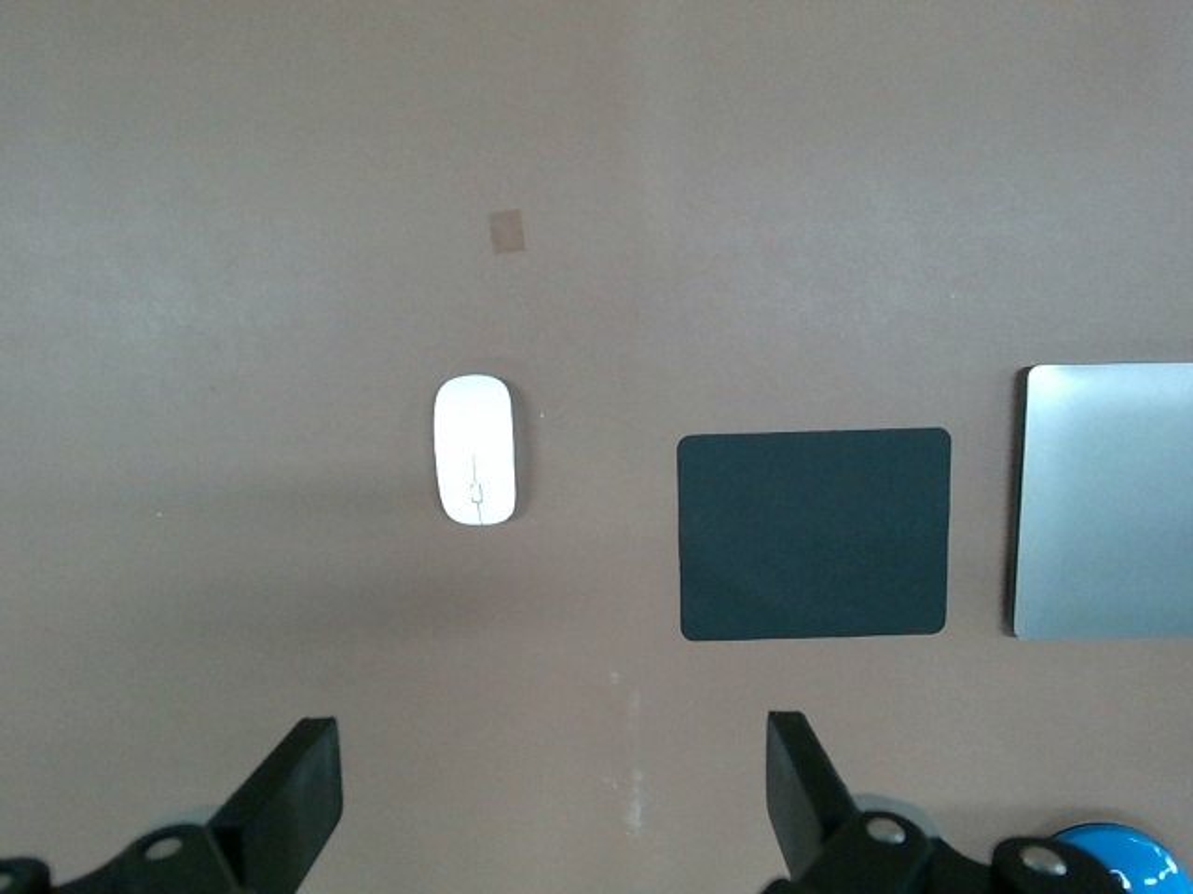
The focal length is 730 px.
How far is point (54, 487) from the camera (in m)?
0.557
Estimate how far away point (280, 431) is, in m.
0.549
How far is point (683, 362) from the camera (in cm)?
53.8
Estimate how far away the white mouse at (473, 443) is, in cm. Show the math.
True size ≈ 11.2 cm
Opposite edges: (470, 375), (478, 523)
Apparent size = √((478 − 470)² + (523 − 375)²) = 148 px
Depth = focal length × true size ÷ apparent size = 730 × 11.2 ÷ 148 = 55.2 cm
